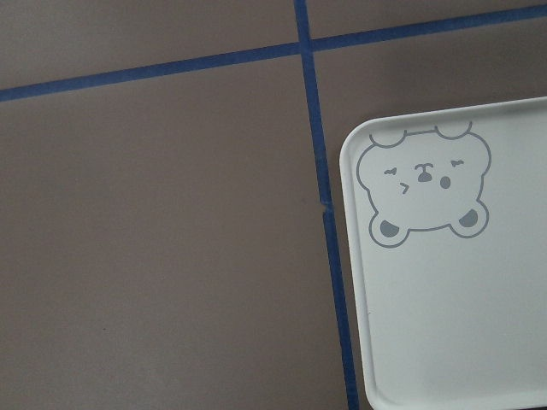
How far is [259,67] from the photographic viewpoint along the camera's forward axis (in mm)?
333

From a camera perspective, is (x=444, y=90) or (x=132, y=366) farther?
(x=132, y=366)

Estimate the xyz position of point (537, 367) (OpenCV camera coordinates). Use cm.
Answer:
(23.4, 14.3, 35.1)

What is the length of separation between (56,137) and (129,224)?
0.097 meters

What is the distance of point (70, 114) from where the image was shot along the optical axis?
1.121 ft

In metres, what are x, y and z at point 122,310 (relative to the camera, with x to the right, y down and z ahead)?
(-0.136, 0.093, 0.359)

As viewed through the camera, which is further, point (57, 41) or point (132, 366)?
point (132, 366)

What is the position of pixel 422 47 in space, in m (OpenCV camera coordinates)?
(0.123, -0.132, 0.328)

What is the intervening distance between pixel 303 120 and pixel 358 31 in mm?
85

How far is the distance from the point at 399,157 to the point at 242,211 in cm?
14.2

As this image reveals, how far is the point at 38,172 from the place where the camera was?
348 millimetres

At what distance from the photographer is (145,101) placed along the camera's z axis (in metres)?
0.339

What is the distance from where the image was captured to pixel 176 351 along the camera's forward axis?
36.2 centimetres

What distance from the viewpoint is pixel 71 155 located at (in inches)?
13.60

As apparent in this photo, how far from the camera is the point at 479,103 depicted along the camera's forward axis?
13.04 inches

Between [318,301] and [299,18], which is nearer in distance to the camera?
[299,18]

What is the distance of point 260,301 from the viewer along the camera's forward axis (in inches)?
13.95

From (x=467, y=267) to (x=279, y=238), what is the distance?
165mm

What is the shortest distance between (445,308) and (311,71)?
0.773 feet

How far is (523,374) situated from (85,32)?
1.585 ft

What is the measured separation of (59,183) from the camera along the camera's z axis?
13.70 inches
